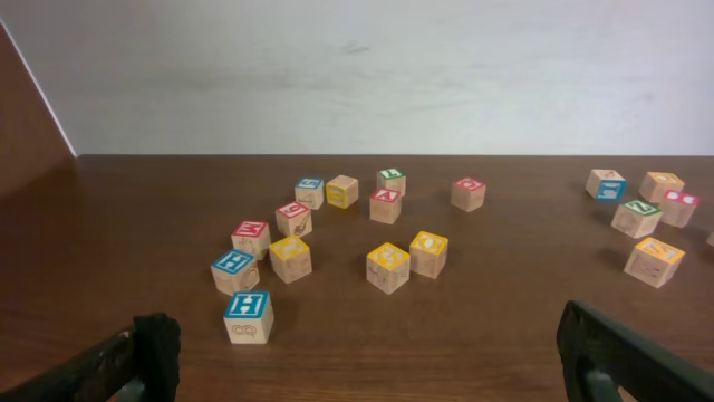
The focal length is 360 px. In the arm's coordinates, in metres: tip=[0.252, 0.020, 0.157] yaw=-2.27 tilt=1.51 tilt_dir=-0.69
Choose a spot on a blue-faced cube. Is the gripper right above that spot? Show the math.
Blue-faced cube: pixel (234, 268)
Spot straight below the gripper: below the image
Offset right in the image ≈ -0.117 m
Offset up in the image ≈ 0.194 m
Image right, in the arm's axes = (cos(yaw), sin(yaw)) = (cos(-2.27), sin(-2.27)) = (-0.644, -0.765)
Image up, in the arm's axes = (-sin(yaw), cos(yaw)) = (0.765, -0.644)
Move = offset right × image right + offset up × image up = -0.117 × (-0.644, -0.765) + 0.194 × (0.765, -0.644) = (0.224, -0.035) m
Goal = tip + move = (0.252, 0.020) + (0.224, -0.035) = (0.476, -0.015) m
Length of the move = √(0.224² + (-0.035)²) = 0.227 m
Lined up (within 0.02 m)? 0.227 ≥ 0.02, so no
